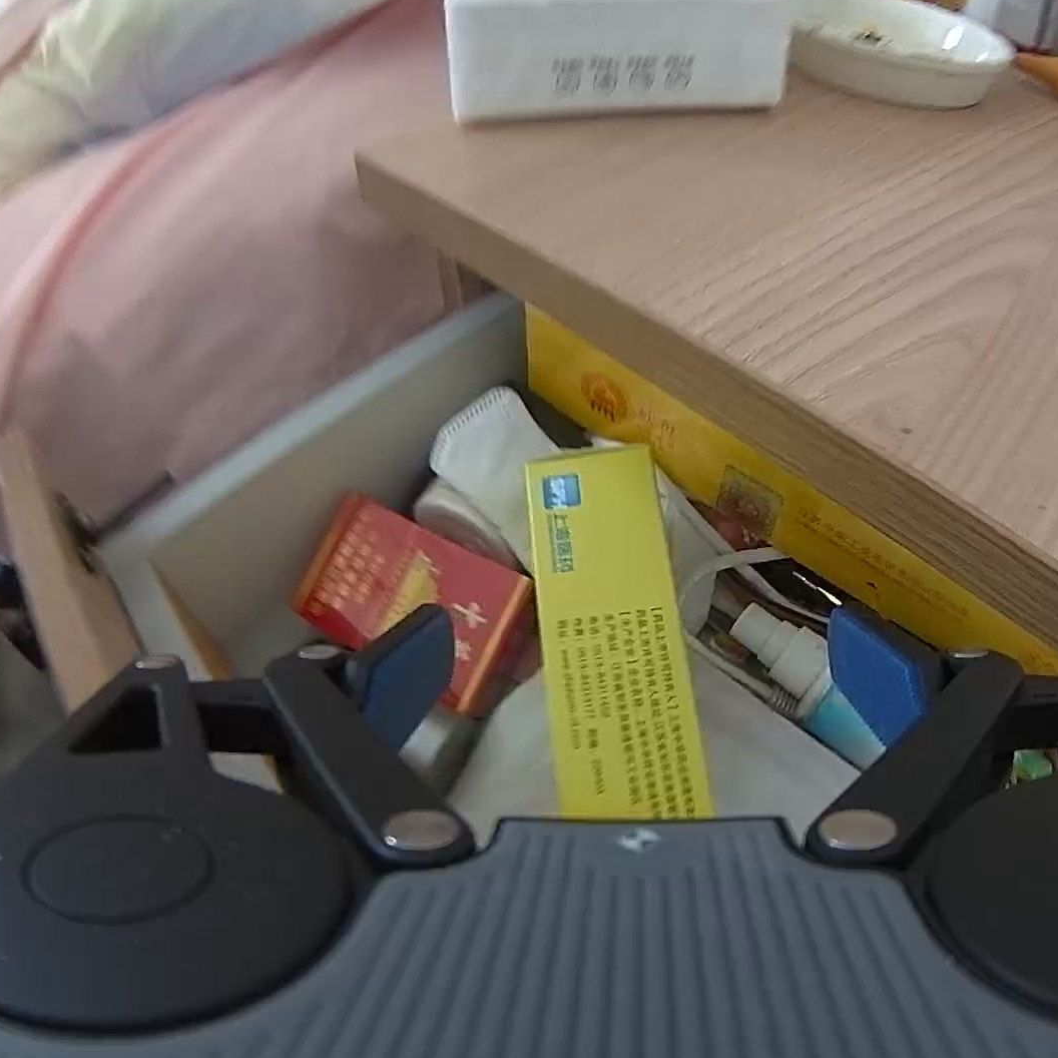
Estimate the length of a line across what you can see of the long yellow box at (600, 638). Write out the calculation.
Actual size ≈ 4.0 cm
Edge pixels: (541, 646), (682, 628)
Size in pixels = √((682 - 541)² + (646 - 628)²) = 142 px
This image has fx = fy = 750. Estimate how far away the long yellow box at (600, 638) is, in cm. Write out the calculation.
Distance = focal length × actual size / size in pixels = 750 × 4.0 / 142 = 21.1 cm
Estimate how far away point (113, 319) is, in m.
0.28
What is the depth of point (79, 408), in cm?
28.0
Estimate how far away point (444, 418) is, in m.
0.31
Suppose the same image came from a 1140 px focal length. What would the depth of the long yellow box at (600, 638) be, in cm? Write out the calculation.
Distance = focal length × actual size / size in pixels = 1140 × 4.0 / 142 = 32.1 cm
